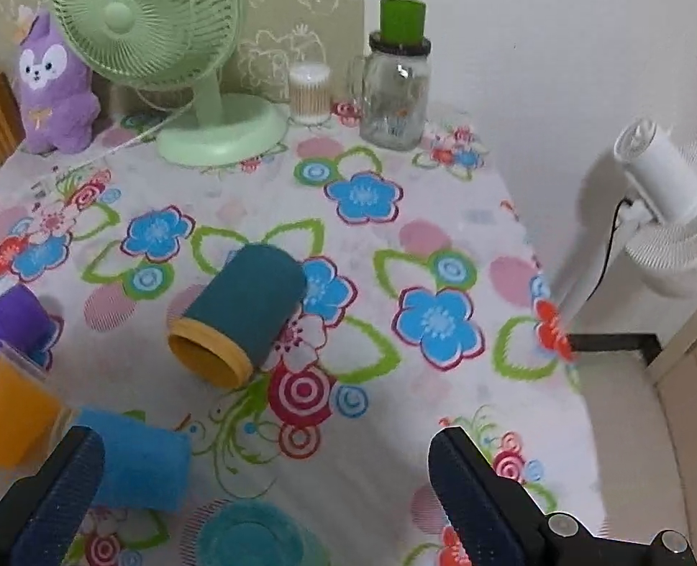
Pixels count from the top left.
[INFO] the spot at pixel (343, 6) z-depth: 0.526m
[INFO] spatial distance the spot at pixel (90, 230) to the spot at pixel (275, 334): 0.268m
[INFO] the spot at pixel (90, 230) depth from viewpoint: 0.426m
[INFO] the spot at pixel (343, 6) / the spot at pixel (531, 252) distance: 0.402m
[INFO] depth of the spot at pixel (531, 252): 0.444m
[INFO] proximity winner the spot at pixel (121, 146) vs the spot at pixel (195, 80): the spot at pixel (195, 80)
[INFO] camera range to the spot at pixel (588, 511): 0.271m
